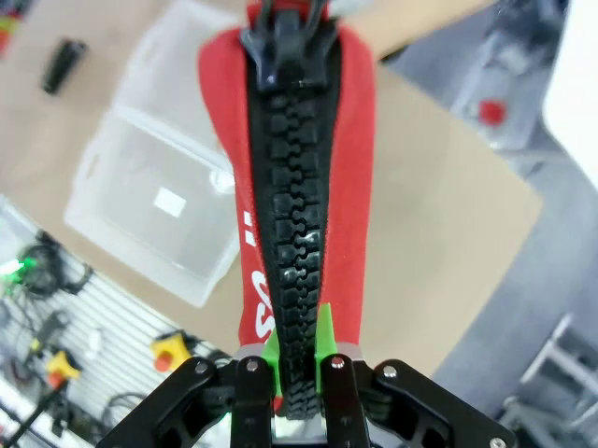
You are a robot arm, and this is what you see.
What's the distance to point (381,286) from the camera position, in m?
Approximately 0.598 m.
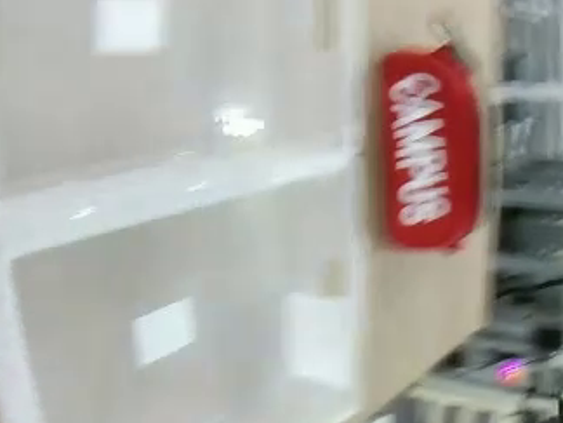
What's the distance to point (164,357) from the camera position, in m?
Approximately 0.441 m.
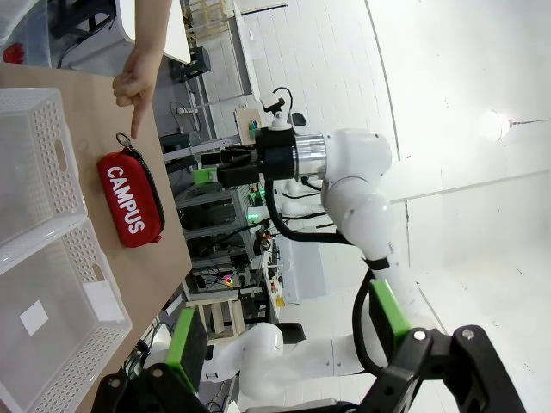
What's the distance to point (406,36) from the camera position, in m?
Approximately 3.506 m.
